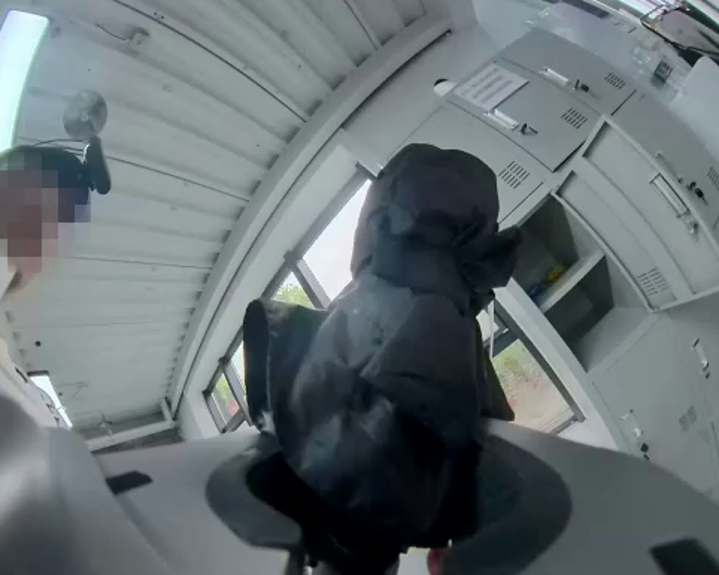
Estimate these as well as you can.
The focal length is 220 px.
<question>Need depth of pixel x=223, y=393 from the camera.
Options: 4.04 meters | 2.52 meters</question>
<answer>2.52 meters</answer>
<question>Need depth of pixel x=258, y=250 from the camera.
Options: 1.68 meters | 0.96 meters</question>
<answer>1.68 meters</answer>
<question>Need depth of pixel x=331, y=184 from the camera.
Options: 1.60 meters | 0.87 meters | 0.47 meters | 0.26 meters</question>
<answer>1.60 meters</answer>
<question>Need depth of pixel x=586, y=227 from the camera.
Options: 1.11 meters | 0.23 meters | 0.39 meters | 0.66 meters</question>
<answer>0.39 meters</answer>
